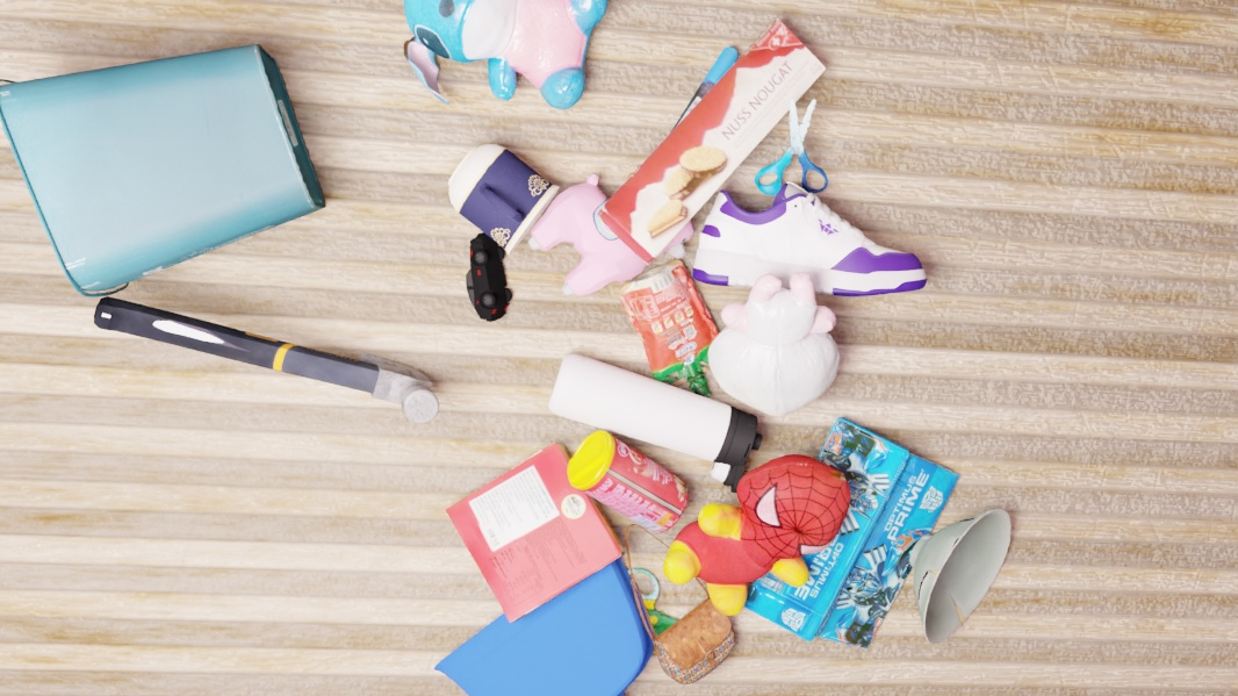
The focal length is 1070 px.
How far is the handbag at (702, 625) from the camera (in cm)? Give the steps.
Edges: (622, 538), (734, 646)
Actual span across the view ≈ 17.3 cm
Span in the image = √((734 − 622)² + (646 − 538)²) = 156 px
Depth = focal length × actual span / span in the image = 1070 × 17.3 / 156 = 118.7 cm
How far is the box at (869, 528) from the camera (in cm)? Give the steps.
Edges: (899, 444), (801, 637)
Actual span across the view ≈ 24.4 cm
Span in the image = √((899 − 801)² + (637 − 444)²) = 216 px
Depth = focal length × actual span / span in the image = 1070 × 24.4 / 216 = 120.9 cm
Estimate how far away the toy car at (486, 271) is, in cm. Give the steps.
Edges: (478, 233), (495, 320)
Actual span across the view ≈ 9.2 cm
Span in the image = √((495 − 478)² + (320 − 233)²) = 89 px
Depth = focal length × actual span / span in the image = 1070 × 9.2 / 89 = 110.6 cm
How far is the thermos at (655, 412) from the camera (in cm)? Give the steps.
Edges: (557, 373), (749, 454)
Actual span across the view ≈ 22.5 cm
Span in the image = √((749 − 557)² + (454 − 373)²) = 208 px
Depth = focal length × actual span / span in the image = 1070 × 22.5 / 208 = 115.7 cm
